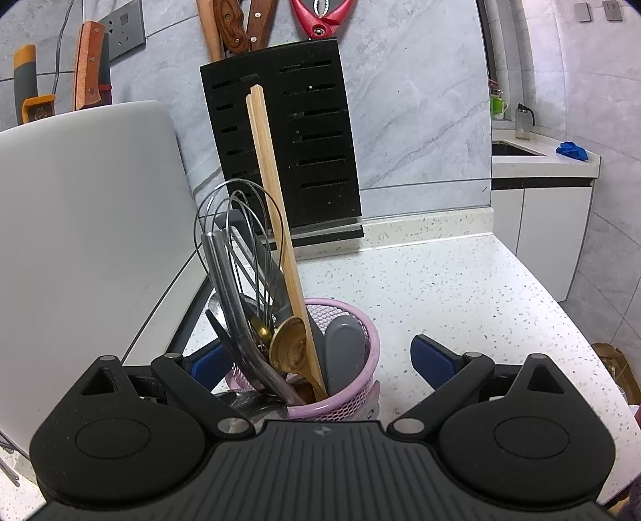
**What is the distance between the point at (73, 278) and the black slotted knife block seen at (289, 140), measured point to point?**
25.4 centimetres

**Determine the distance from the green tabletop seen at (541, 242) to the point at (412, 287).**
I can't tell, because I don't see any green tabletop.

